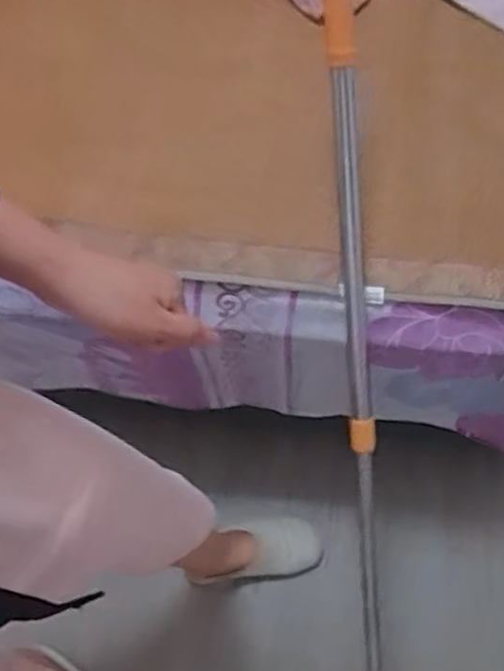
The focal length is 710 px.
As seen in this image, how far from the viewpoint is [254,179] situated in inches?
35.27

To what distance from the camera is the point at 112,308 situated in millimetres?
465

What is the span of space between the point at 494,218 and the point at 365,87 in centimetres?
21.7

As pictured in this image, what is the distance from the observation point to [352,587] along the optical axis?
1.153 meters

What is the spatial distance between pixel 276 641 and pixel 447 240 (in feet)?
2.514

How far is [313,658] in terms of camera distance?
1.182 meters

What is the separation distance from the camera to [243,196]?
882 millimetres

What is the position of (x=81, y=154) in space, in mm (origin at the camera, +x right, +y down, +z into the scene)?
(-195, -210, 911)

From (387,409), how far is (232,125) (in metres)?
0.425

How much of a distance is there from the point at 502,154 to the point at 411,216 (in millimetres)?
128

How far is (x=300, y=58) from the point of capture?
3.108 ft

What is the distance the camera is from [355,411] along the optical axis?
0.816 metres

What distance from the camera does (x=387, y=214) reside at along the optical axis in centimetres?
85.7

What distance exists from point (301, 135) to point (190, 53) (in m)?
0.255

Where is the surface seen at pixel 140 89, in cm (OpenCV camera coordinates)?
(-14.1, -32.6, 102.6)

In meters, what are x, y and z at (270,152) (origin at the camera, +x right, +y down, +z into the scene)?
(0.029, -0.222, 0.908)

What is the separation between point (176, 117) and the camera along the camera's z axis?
0.970 metres
